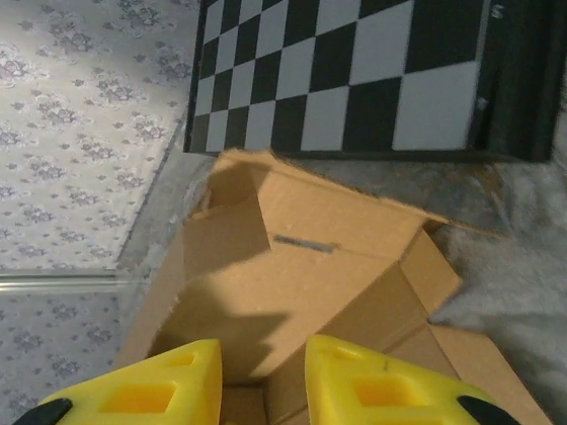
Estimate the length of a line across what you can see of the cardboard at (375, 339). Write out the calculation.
Real size ≈ 18.0 cm
Endpoints: (164, 261), (530, 397)
Size in pixels = √((530 − 164)² + (397 − 261)²) = 390 px
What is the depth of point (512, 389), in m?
0.18
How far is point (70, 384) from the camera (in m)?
0.73
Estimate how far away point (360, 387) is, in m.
0.07
